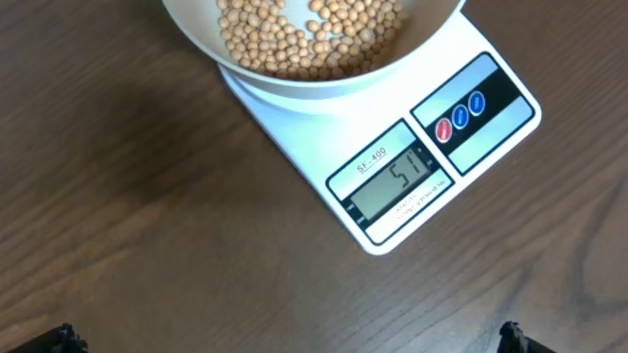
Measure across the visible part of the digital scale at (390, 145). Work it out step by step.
Real span ≈ 15.4 cm
Edges: (296, 166), (469, 22)
Span in the image = √((469 − 296)² + (166 − 22)²) = 225 px
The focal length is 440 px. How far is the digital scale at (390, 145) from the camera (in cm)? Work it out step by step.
Depth = focal length × real span / span in the image = 440 × 15.4 / 225 = 30.1 cm
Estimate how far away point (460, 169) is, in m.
0.289
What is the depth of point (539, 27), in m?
0.318
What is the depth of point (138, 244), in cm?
30.3
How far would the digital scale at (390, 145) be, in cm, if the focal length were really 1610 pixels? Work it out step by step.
Depth = focal length × real span / span in the image = 1610 × 15.4 / 225 = 110.2 cm
